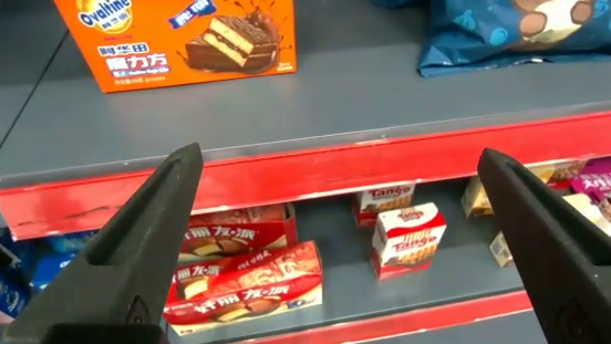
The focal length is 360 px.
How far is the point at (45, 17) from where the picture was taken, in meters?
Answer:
0.451
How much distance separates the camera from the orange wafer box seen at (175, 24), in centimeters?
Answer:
30.7
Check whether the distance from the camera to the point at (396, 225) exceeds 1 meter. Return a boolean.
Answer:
False
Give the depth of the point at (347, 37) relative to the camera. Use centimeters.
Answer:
40.8
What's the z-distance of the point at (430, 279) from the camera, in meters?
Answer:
0.655
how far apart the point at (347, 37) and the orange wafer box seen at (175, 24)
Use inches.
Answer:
7.4
